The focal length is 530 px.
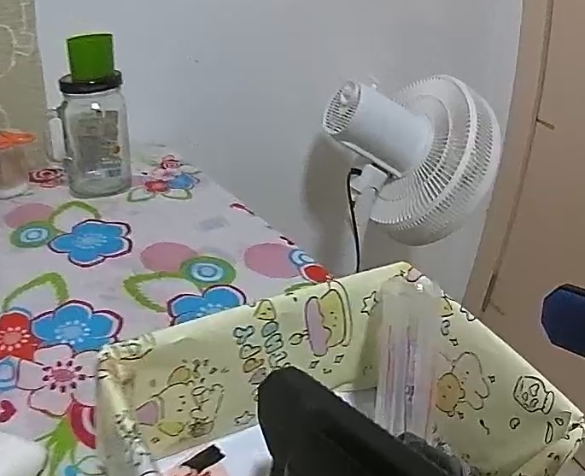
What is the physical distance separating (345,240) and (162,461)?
86.5 centimetres

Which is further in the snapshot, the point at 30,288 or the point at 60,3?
the point at 60,3

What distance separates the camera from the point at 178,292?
1.417ft

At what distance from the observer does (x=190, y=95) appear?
2.474 ft

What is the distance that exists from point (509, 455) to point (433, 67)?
0.932 metres

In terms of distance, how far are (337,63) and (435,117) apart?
0.654ft

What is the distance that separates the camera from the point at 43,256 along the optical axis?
0.463 metres

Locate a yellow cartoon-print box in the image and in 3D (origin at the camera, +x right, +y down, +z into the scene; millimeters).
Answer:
[193,395], at (-50, 81, 259)

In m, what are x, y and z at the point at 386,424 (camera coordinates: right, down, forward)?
(0.057, 0.102, 0.284)

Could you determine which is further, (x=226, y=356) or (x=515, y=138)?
(x=515, y=138)

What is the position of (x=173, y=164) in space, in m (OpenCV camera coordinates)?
(-0.153, -0.098, 0.679)

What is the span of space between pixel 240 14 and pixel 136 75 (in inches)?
7.41

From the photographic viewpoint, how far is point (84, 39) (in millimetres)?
509

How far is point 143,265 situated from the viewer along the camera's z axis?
462 millimetres

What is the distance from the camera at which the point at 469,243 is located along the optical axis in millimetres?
1368

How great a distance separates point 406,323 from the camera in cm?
29.9

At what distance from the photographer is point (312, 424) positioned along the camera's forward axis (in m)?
0.080

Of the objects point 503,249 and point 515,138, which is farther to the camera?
point 503,249
